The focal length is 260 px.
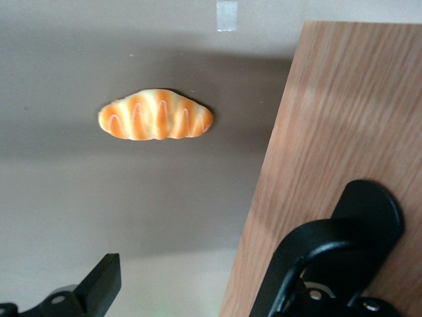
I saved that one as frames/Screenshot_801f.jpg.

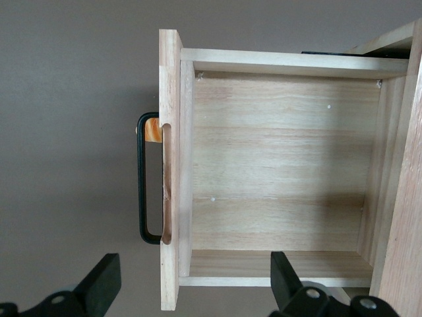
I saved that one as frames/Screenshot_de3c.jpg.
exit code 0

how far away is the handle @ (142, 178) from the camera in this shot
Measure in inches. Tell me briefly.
It's roughly 12.3 inches from the lens.
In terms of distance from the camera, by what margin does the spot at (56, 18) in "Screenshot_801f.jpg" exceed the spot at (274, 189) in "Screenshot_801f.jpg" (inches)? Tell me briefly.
The gap is 3.3 inches.
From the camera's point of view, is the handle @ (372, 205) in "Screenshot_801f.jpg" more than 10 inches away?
no
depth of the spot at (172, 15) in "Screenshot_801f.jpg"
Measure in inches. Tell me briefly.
That's 11.2 inches.
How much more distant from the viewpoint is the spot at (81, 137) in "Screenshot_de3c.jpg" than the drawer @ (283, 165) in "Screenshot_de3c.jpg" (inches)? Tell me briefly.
About 7.6 inches further away.
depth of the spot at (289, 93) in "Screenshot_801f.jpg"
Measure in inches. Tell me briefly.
6.5 inches, roughly.
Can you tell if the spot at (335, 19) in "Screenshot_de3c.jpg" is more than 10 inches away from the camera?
yes
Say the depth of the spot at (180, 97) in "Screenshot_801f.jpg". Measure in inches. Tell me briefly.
Depth: 12.3 inches.
